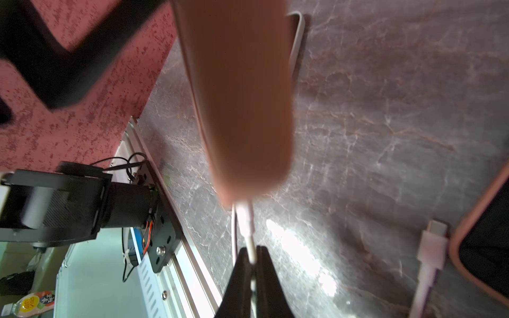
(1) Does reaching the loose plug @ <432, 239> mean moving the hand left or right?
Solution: Right
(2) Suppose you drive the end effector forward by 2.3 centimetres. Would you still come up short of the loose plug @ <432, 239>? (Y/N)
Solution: N
